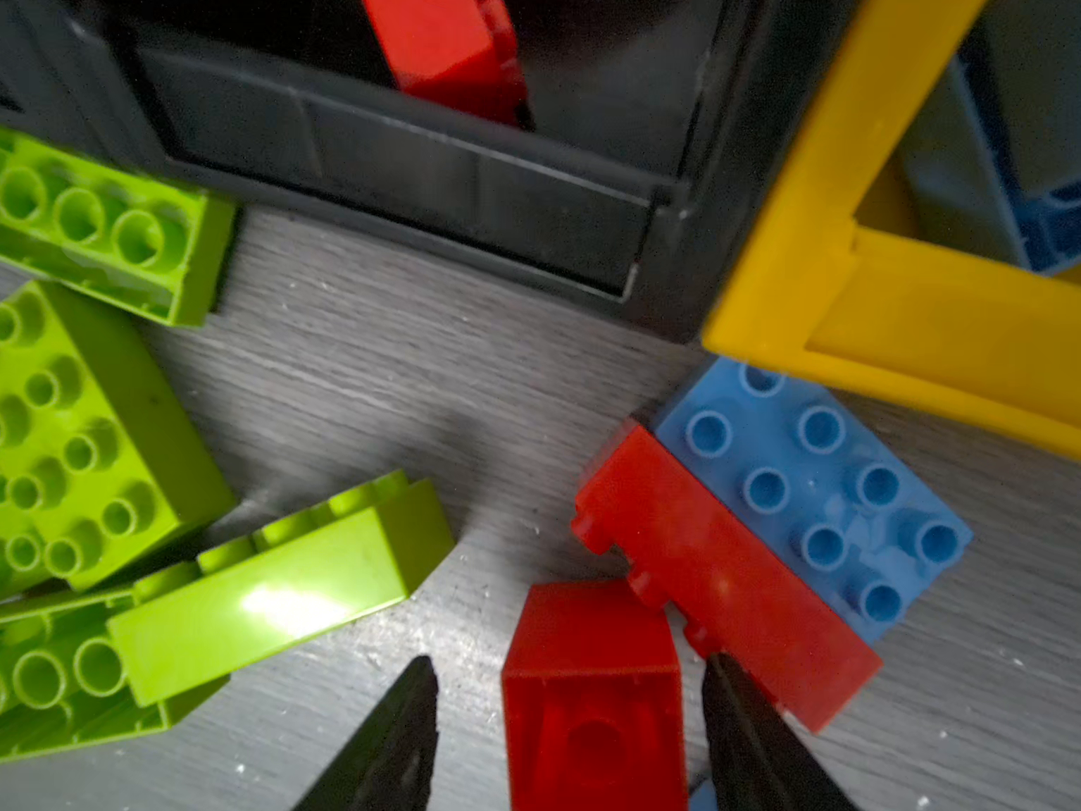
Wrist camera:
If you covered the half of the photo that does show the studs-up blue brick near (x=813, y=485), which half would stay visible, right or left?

left

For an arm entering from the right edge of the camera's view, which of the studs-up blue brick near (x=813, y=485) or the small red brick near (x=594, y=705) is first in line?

the studs-up blue brick

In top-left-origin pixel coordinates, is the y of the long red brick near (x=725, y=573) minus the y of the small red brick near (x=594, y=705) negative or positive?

negative

